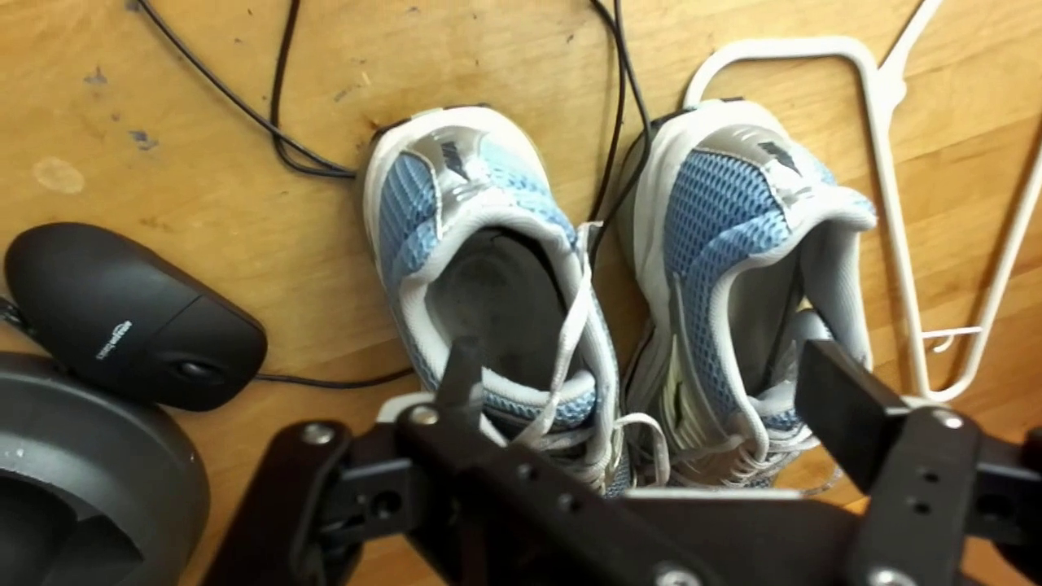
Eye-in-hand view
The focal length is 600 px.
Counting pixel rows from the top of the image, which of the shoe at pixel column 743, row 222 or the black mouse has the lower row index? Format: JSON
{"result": "the shoe"}
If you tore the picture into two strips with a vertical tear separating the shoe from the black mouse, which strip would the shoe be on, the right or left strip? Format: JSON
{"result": "right"}
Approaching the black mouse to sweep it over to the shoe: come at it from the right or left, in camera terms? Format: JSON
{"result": "left"}
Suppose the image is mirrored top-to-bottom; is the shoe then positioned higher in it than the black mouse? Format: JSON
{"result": "no"}
